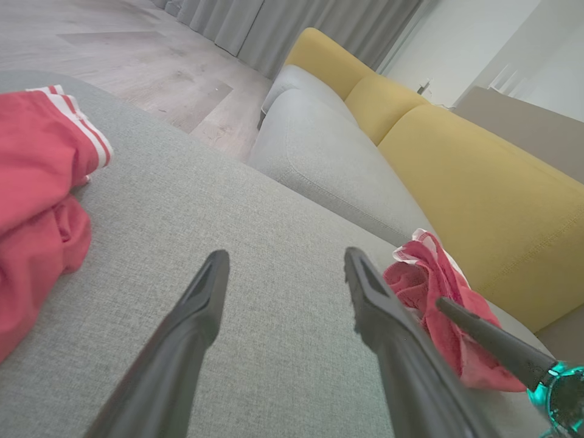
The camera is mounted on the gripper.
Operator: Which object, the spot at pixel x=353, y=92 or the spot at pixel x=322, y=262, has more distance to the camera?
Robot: spot at pixel x=353, y=92
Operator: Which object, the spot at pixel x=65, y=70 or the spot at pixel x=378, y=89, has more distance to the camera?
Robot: spot at pixel x=378, y=89
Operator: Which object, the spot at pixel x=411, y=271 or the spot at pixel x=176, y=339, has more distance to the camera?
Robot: spot at pixel x=411, y=271
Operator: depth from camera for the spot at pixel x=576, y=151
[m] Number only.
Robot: 1.037
